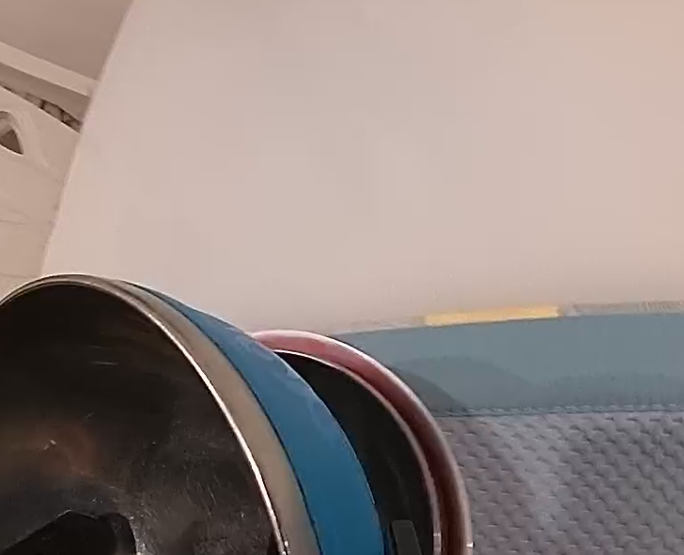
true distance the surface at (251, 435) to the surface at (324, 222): 19 centimetres
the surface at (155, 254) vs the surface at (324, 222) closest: The surface at (324, 222)
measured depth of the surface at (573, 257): 21 centimetres
